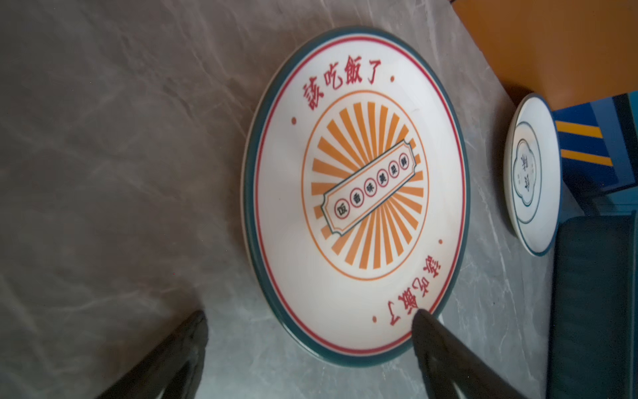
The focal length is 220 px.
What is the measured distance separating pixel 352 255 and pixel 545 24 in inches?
11.07

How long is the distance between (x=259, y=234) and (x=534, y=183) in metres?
0.379

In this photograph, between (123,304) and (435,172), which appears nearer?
(123,304)

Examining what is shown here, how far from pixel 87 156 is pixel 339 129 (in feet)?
0.369

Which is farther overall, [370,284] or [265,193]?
[370,284]

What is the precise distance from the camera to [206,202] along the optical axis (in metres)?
0.100

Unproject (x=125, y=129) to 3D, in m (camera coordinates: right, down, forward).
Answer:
(-0.071, -0.024, 0.085)

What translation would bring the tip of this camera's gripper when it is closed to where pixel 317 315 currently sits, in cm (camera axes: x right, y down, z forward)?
(0.3, 0.8, 2.1)

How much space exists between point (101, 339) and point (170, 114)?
3.30 inches

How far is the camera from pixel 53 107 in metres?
0.076

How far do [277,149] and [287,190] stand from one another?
0.019 m

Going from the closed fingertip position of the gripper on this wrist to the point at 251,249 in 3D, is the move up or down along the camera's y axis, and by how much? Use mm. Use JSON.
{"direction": "up", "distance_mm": 30}

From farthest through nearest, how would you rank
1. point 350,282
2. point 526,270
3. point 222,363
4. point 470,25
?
point 526,270
point 470,25
point 350,282
point 222,363

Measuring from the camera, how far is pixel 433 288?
0.542 feet

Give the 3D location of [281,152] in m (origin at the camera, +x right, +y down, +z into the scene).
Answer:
(-0.015, -0.020, 0.110)

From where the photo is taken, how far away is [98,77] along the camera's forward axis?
82 millimetres

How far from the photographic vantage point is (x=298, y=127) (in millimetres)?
115

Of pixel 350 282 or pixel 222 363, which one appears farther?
pixel 350 282

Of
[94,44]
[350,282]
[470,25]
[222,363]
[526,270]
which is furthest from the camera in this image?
[526,270]

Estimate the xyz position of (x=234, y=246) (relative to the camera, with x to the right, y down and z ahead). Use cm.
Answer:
(-3.7, 2.2, 10.6)

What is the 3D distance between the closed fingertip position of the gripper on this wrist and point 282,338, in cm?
3.4

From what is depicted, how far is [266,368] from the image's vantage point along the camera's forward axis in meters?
0.113

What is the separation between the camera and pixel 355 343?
12.6cm

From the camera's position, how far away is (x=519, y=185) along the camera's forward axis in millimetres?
270

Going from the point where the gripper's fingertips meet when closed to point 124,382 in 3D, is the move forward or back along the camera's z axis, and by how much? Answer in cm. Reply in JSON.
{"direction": "back", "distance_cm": 3.8}

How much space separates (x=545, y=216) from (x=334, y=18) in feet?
1.214

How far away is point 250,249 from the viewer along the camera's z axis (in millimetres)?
93
